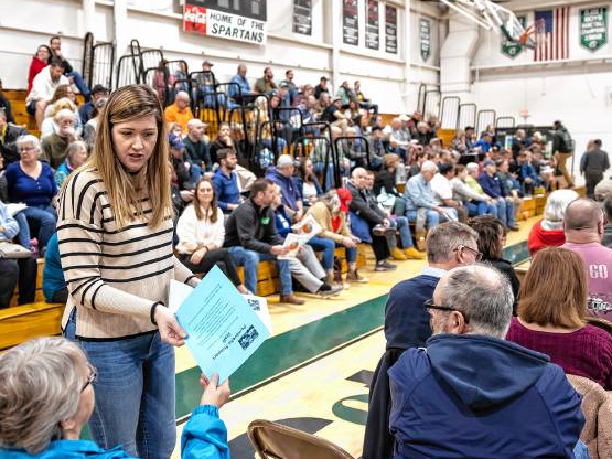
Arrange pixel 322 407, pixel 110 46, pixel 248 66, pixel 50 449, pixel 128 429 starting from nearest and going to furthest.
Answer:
pixel 50 449 → pixel 128 429 → pixel 322 407 → pixel 110 46 → pixel 248 66

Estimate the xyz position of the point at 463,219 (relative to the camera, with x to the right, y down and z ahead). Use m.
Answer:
(2.21, -0.15, 9.09)

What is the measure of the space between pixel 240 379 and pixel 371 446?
1.91 m

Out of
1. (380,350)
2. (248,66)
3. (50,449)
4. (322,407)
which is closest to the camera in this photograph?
(50,449)

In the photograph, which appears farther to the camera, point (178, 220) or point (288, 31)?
point (288, 31)

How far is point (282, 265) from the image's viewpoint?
20.2 ft

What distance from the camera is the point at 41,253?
5150 millimetres

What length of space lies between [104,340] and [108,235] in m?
0.27

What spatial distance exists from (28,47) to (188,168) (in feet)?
12.8

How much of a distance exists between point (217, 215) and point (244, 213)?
0.32 meters

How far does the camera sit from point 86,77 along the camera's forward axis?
376 inches

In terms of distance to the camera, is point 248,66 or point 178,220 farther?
point 248,66

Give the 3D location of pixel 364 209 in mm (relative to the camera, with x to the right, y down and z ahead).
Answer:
(694, -245, 7654)

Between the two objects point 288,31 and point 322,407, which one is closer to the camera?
point 322,407

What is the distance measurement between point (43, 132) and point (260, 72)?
717 cm

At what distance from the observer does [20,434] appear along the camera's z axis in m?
1.08

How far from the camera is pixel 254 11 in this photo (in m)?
12.4

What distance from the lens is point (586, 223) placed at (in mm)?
3098

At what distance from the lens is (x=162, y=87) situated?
961 centimetres

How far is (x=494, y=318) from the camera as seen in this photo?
1661mm

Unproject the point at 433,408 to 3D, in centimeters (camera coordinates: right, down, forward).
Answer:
(30, 42, 153)

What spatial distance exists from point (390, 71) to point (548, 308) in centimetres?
1610

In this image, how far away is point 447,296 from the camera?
170 centimetres
